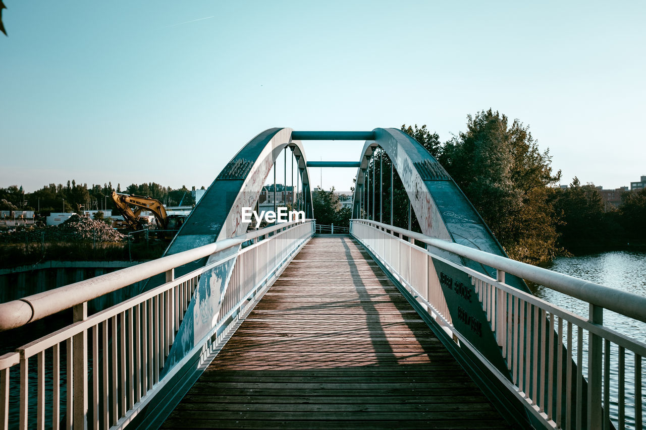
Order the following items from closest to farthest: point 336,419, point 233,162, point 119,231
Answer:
point 336,419 < point 233,162 < point 119,231

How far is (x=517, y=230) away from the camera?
98.1ft

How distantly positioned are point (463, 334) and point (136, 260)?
1687 cm

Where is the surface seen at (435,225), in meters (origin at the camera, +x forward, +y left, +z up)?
(5.66, -1.50, -0.14)

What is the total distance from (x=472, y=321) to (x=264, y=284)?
3.60 m

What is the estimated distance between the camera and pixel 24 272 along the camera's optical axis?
16.9 m

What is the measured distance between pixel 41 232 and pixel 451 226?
20.0 m

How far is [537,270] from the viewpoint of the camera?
214 cm

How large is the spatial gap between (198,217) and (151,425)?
11.3 ft

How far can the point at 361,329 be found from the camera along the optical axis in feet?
13.7

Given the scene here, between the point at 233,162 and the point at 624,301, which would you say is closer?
the point at 624,301

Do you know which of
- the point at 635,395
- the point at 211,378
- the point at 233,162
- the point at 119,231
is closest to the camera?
the point at 635,395

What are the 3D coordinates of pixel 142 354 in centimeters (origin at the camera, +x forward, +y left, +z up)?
(245, 104, -80)

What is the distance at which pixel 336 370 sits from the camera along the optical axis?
3111 mm

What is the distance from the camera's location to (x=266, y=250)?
6066mm

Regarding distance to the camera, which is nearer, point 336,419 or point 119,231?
point 336,419

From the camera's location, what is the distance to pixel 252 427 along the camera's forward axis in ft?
7.53

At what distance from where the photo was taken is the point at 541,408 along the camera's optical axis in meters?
2.08

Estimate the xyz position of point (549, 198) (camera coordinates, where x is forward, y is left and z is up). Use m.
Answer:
(42.47, -22.66, 1.66)

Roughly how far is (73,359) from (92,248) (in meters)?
19.3

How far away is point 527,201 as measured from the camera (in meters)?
32.4

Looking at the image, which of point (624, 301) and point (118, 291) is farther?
point (118, 291)

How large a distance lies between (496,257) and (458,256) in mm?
1538
